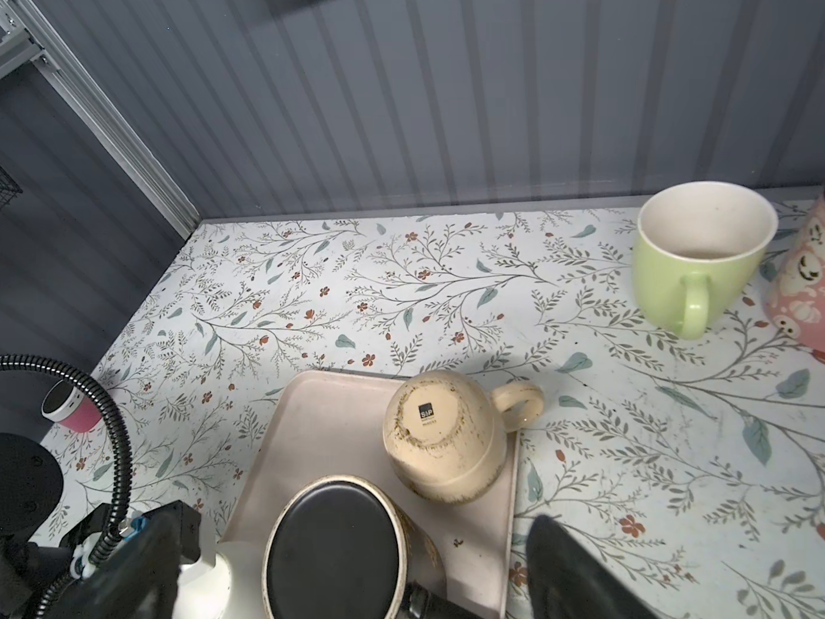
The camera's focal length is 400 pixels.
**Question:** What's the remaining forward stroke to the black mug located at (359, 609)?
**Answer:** 7.0 cm

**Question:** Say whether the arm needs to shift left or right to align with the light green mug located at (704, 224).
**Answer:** Right

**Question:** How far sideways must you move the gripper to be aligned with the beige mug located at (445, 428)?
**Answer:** Right: 6.5 cm

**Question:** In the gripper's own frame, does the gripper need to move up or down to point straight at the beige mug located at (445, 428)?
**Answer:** Down

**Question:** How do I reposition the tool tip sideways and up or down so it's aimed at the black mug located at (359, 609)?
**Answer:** Right: 0.1 cm, down: 15.7 cm

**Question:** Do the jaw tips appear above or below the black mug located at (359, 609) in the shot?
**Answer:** Above

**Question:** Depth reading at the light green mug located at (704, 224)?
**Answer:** 33.7 cm

